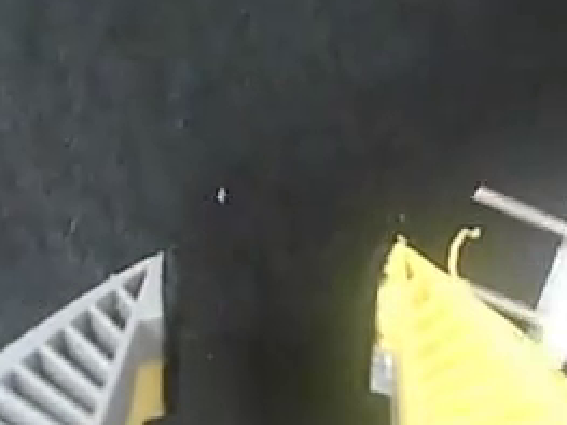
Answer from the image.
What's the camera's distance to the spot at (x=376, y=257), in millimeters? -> 142 mm
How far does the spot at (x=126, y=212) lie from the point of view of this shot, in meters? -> 0.141 m
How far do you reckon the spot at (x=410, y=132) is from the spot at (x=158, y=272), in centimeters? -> 4.6 cm
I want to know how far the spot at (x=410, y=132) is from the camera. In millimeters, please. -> 143 mm
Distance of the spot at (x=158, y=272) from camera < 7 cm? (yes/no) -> no
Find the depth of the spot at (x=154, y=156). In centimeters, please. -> 14.1 cm
